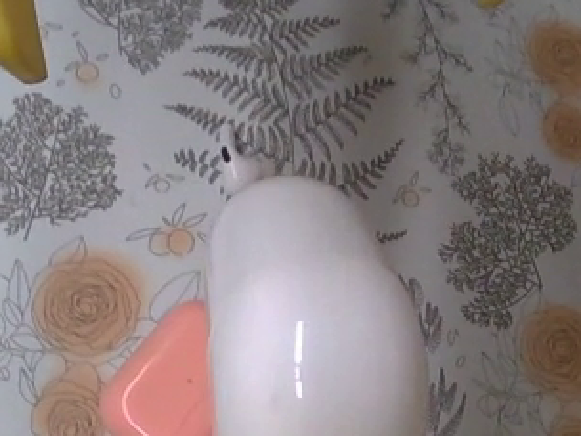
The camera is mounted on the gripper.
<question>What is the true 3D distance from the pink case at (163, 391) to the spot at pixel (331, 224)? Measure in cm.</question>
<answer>19.0 centimeters</answer>
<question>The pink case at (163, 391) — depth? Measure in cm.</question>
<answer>25.3 centimeters</answer>
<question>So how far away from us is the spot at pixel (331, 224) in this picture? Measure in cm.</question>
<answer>7.9 centimeters</answer>
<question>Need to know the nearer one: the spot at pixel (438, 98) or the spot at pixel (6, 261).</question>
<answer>the spot at pixel (6, 261)</answer>
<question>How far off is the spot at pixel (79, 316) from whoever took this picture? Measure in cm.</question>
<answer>27.5 centimeters</answer>
